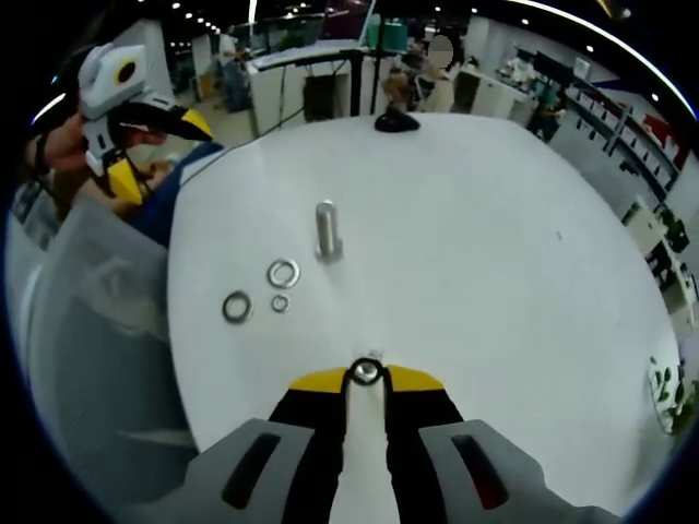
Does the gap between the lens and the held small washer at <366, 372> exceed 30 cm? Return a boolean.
False
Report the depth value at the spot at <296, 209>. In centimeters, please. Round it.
Roughly 29 cm.
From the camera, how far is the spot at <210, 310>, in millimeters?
Roughly 209 mm.
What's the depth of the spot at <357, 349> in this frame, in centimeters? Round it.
Roughly 20 cm.
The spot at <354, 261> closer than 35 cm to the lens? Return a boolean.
True
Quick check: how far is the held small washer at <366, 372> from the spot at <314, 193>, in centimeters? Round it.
Roughly 25 cm.
